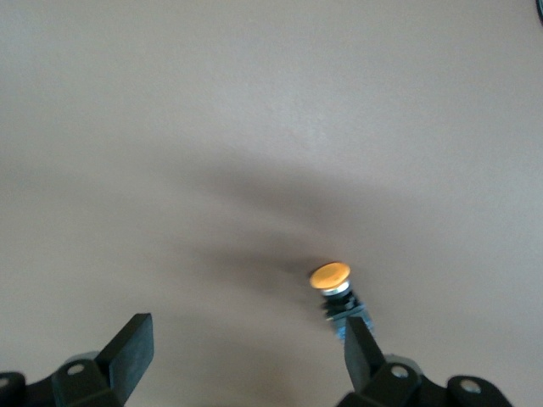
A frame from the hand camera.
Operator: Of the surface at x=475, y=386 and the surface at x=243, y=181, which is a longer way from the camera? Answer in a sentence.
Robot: Between the surface at x=475, y=386 and the surface at x=243, y=181, the one lying at greater depth is the surface at x=243, y=181.
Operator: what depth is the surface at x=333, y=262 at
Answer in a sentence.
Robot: In this image, the depth of the surface at x=333, y=262 is roughly 0.339 m.
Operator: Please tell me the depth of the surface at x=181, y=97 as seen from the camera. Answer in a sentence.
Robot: The distance from the camera to the surface at x=181, y=97 is 0.316 m.
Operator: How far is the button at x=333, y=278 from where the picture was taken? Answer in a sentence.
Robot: In camera coordinates, the button at x=333, y=278 has a depth of 0.323 m.
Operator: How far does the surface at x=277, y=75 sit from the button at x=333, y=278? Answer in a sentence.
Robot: The estimated distance from the surface at x=277, y=75 to the button at x=333, y=278 is 0.202 m.
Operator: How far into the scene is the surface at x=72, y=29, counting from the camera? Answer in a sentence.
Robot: The picture puts the surface at x=72, y=29 at a depth of 0.310 m.
